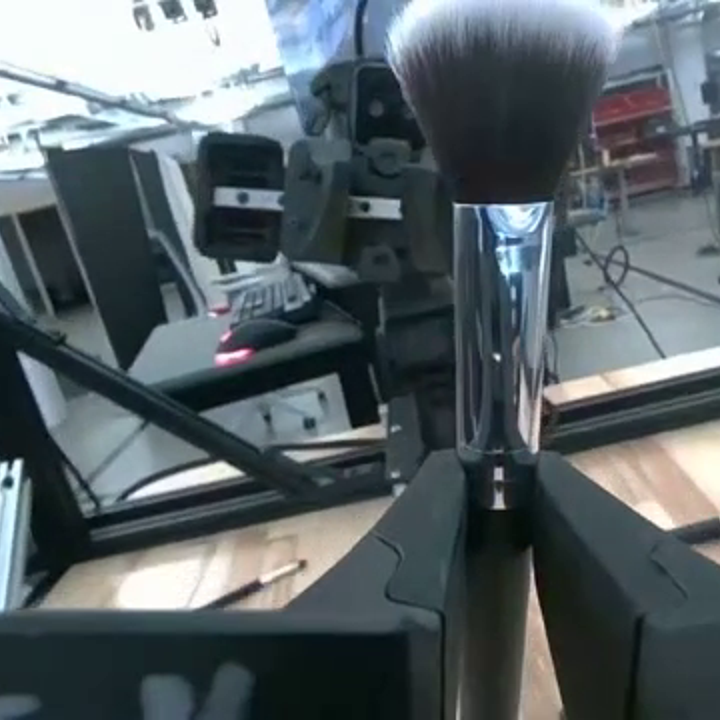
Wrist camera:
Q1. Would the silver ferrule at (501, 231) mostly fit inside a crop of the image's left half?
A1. no

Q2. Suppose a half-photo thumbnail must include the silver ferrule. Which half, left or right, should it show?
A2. right

